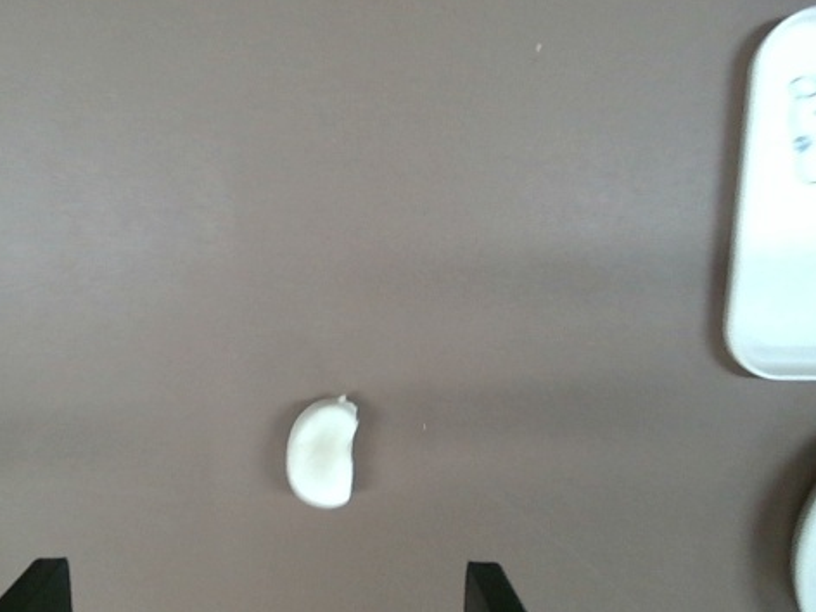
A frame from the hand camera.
Prompt: Is the tray at (x=797, y=204) less than 40 inches away from the gripper tips or not? Return a boolean.
Response: true

Prompt: Which direction, left or right, aligns the end effector with the bun at (x=322, y=453)?
Response: right

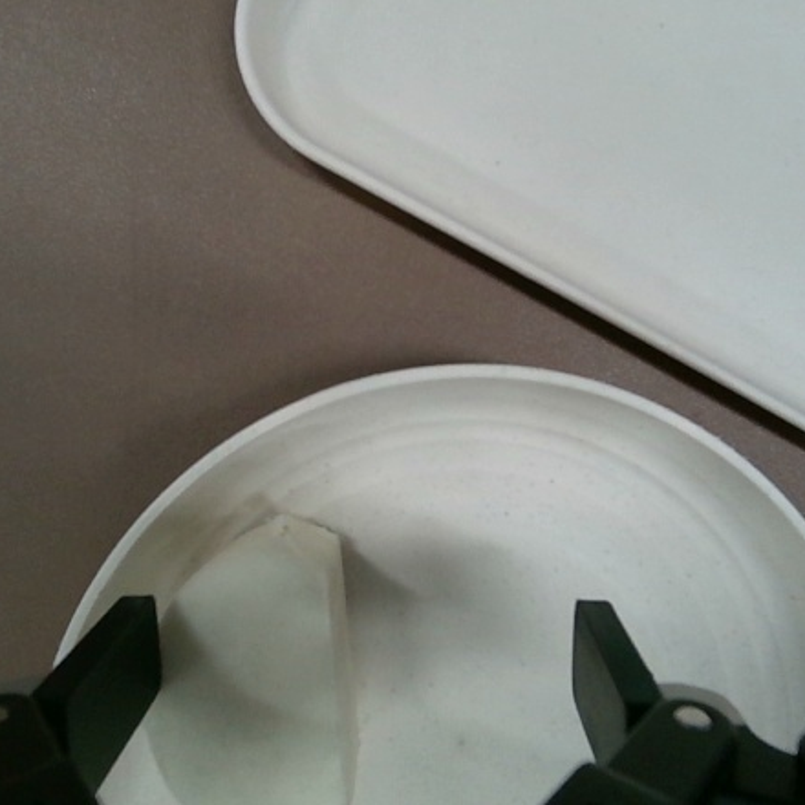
Prompt: Is the plate at (x=551, y=476) less than 3 inches away from the gripper tips or not? Return a boolean.
Response: true

Prompt: Which direction, left or right, aligns the end effector with the bun at (x=258, y=659)?
Response: left

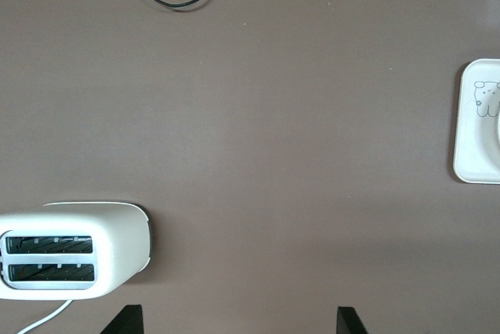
Prompt: Is the cream toaster at (x=63, y=252) less than 30 inches away from the gripper tips or not? Return a boolean.
Response: true

